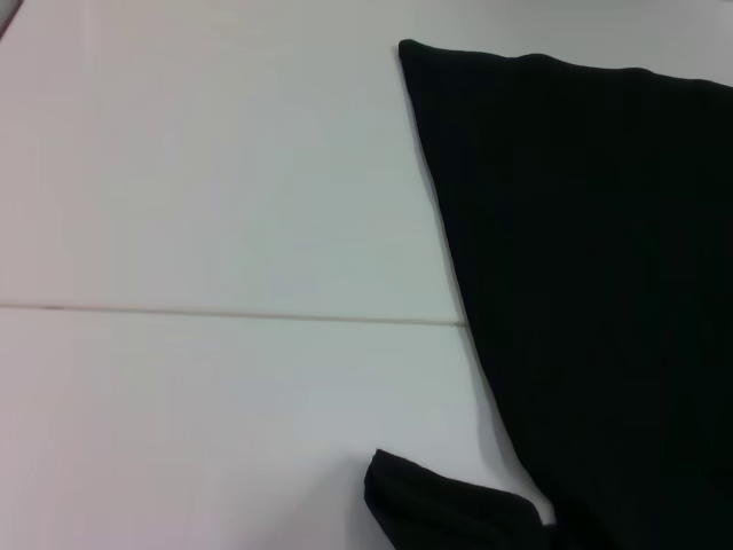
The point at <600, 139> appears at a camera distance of 518 mm.
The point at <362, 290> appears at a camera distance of 358 mm.
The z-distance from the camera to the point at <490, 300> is 366 mm.
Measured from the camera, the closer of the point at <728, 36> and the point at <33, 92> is the point at <33, 92>.
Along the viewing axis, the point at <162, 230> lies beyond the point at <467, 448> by 68 mm.
